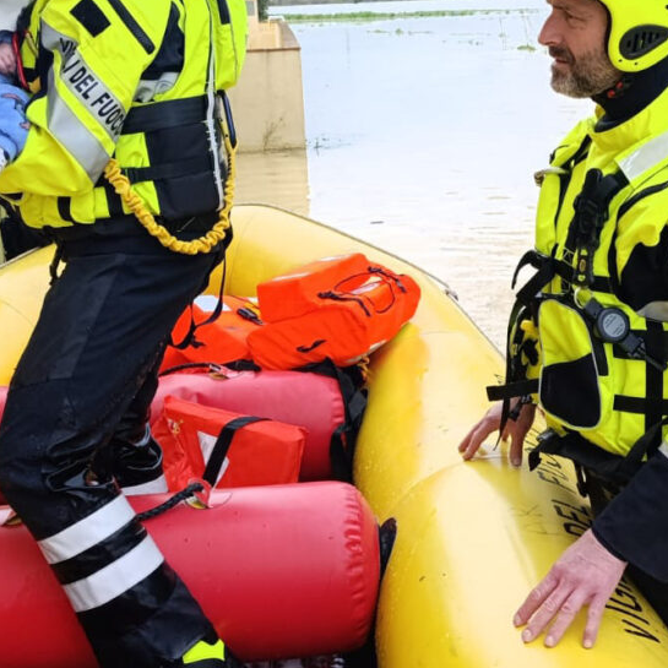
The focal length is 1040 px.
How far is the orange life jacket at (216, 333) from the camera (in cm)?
391.4
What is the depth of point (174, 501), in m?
2.365
